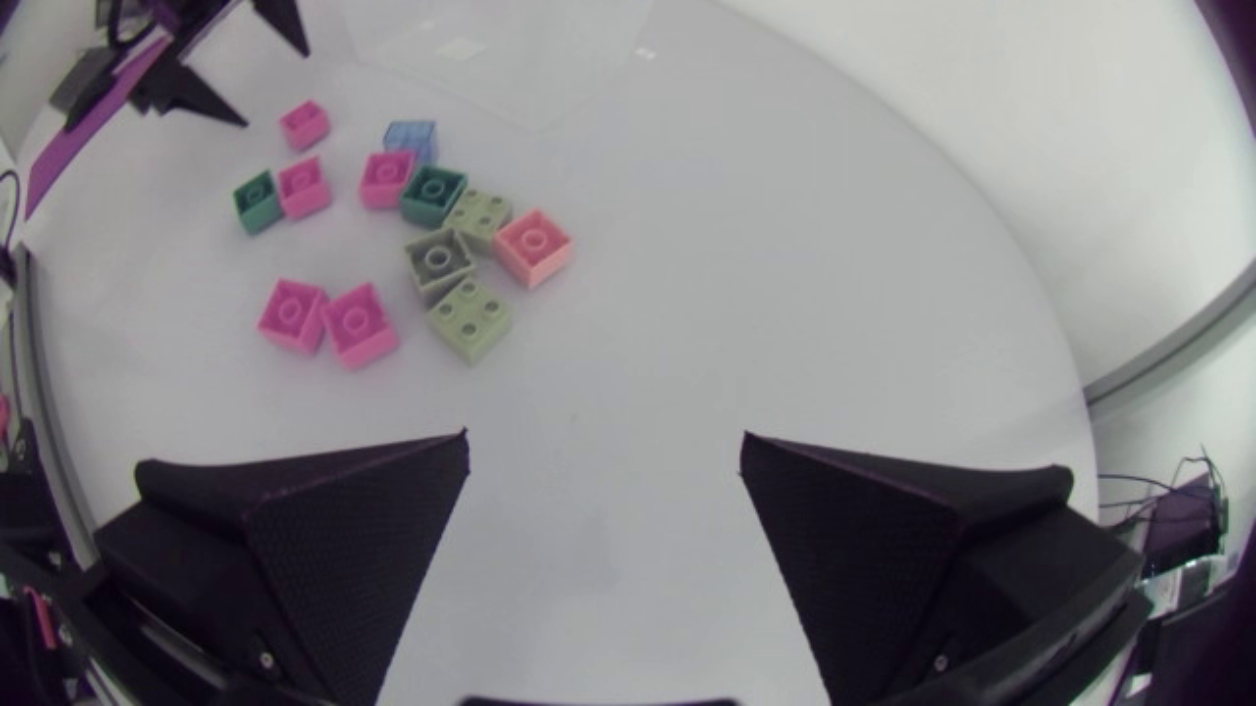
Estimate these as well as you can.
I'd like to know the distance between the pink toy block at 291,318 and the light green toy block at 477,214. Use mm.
120 mm.
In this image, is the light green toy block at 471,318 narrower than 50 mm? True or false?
True.
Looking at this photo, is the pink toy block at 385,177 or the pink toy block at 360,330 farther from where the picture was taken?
The pink toy block at 385,177.
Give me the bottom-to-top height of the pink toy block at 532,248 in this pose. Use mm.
22 mm.
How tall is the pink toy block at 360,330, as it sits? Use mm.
22 mm.
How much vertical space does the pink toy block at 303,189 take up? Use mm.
22 mm.
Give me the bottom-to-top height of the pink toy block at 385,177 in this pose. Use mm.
21 mm.
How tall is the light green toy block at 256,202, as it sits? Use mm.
22 mm.
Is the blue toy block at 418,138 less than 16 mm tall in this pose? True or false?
False.
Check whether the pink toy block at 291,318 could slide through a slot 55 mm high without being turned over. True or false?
True.
